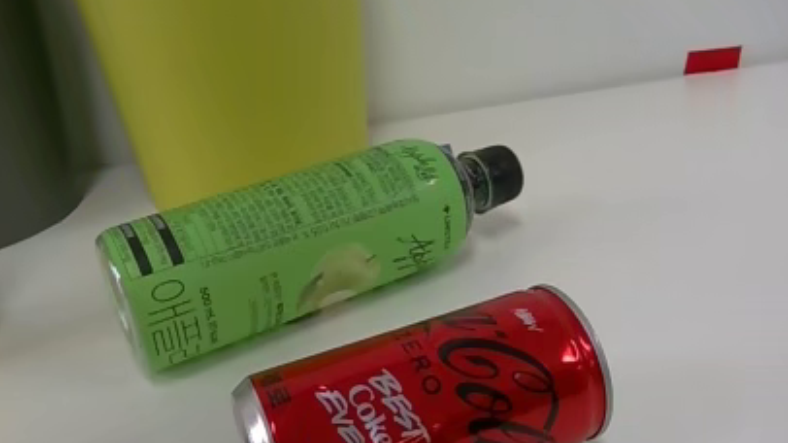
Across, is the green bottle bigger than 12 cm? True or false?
False

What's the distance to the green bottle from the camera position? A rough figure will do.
~30 cm

